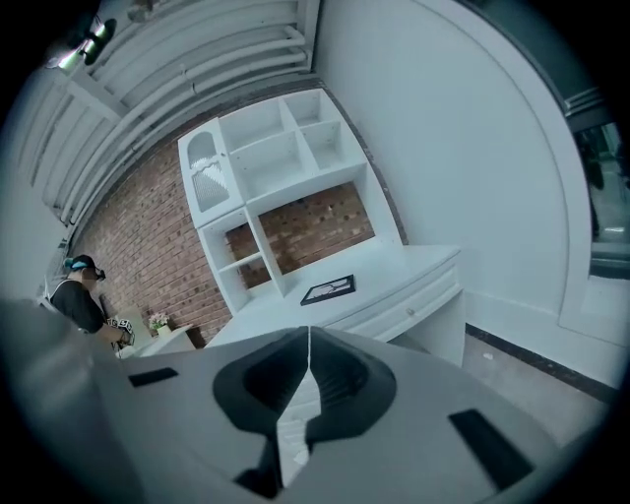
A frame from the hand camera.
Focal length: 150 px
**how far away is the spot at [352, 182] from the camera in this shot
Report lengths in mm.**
1050 mm.

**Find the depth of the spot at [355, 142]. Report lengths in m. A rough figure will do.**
0.72 m.

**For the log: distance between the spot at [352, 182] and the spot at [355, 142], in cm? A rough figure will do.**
35 cm.

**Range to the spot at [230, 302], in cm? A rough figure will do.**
70 cm.

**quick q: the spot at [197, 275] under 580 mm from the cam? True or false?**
False.

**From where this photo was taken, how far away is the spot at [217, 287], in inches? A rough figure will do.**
39 in.

